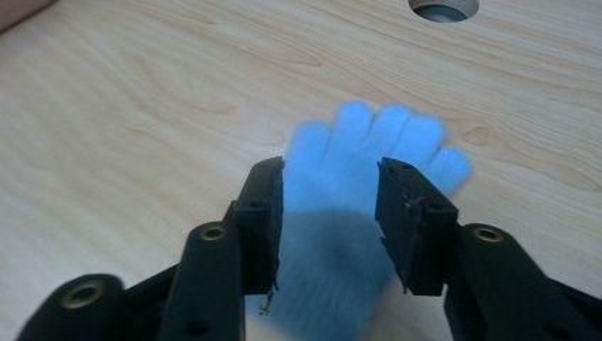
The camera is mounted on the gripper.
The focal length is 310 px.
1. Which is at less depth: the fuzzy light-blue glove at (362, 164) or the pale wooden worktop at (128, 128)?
fuzzy light-blue glove
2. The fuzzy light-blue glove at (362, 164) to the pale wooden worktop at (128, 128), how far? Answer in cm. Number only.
14.5
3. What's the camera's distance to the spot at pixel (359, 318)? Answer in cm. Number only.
12.4
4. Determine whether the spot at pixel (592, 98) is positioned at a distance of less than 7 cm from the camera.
nope
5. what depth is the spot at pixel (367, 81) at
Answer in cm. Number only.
19.3
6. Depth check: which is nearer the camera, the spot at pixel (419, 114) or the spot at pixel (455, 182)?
spot at pixel (455, 182)
